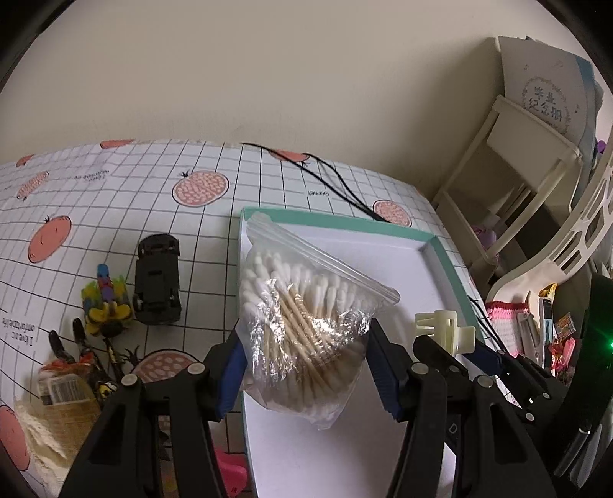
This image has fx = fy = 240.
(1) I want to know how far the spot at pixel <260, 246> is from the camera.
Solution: 0.114 m
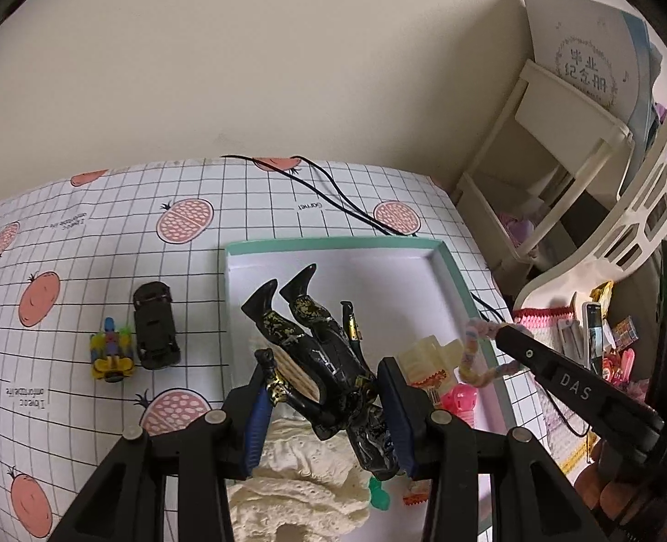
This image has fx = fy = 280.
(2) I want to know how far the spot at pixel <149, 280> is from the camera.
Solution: 0.223 m
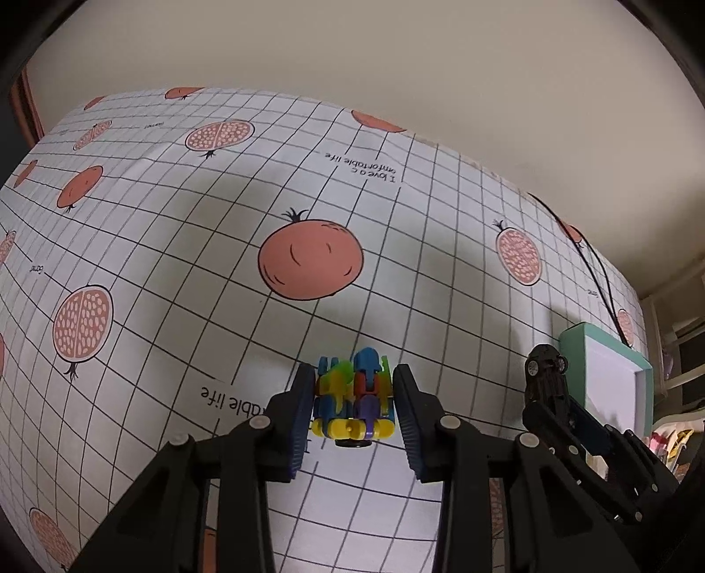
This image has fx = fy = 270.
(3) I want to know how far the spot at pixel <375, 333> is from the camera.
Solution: 0.163 m
